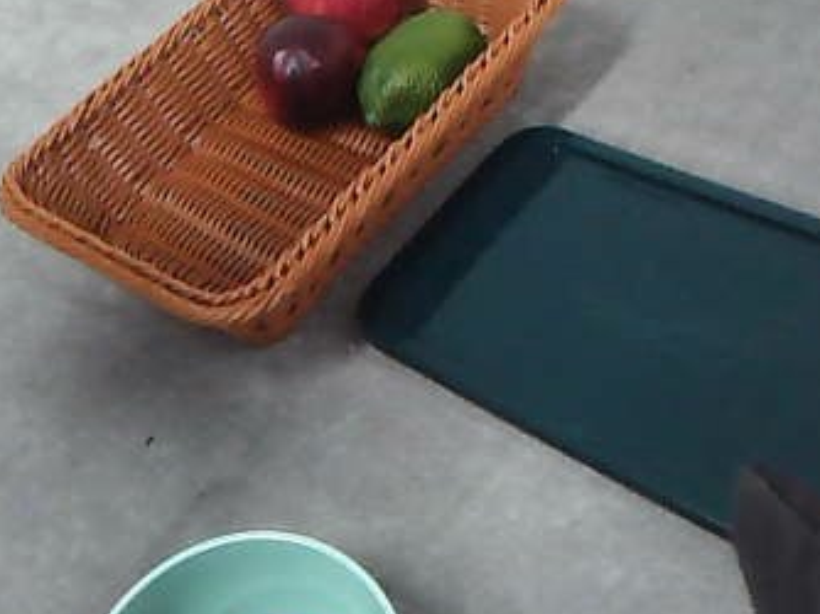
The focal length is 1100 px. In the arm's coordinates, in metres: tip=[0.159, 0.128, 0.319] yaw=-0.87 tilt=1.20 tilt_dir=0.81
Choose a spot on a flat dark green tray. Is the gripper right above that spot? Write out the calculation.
Flat dark green tray: at (700, 327)
Going straight down, the gripper lands: below the picture
Gap right in the picture ≈ 0.092 m
Gap up in the picture ≈ 0.257 m
Picture right, in the arm's axes = (cos(yaw), sin(yaw)) = (cos(-0.87), sin(-0.87)) = (0.645, -0.764)
Picture up, in the arm's axes = (-sin(yaw), cos(yaw)) = (0.764, 0.645)
Move = gap right * picture right + gap up * picture up = 0.092 * (0.645, -0.764) + 0.257 * (0.764, 0.645) = (0.256, 0.095) m
Goal = tip + move = (0.159, 0.128) + (0.256, 0.095) = (0.415, 0.223) m
Distance to move = sqrt(0.256^2 + 0.095^2) = 0.273 m
Lined up (within 0.02 m)? 0.273 >= 0.02, so no
